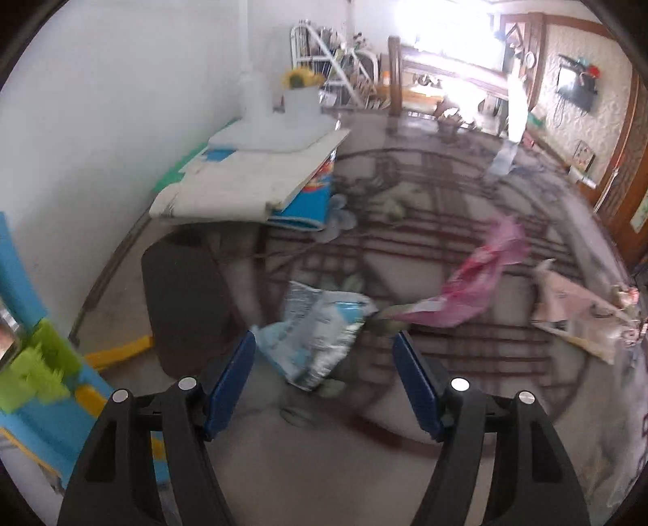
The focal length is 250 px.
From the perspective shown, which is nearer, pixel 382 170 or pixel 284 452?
pixel 284 452

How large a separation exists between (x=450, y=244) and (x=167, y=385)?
0.295 metres

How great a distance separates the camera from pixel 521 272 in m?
0.211

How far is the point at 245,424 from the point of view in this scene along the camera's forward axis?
144 mm

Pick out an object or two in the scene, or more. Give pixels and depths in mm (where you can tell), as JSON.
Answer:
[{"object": "pink wrapper", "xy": [478, 279], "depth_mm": 171}, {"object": "pale paper bag", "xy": [575, 312]}, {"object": "counter", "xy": [378, 479], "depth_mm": 119}]

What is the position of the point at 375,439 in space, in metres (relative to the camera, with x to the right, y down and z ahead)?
(0.034, 0.111, 0.137)

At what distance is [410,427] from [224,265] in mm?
213

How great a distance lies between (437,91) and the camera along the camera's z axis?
475 millimetres

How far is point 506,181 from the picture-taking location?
0.323 metres

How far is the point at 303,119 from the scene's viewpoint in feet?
1.108

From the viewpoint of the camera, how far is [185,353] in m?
0.167

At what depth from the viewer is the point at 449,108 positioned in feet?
1.640

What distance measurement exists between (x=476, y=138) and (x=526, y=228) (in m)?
0.319

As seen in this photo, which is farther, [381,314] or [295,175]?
[295,175]

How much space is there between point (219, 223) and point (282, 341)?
0.177 metres

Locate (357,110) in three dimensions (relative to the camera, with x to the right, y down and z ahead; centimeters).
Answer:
(8.1, -39.3, 50.7)

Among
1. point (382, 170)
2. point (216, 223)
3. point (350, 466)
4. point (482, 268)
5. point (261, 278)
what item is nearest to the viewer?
point (350, 466)

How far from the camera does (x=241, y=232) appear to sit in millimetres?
254
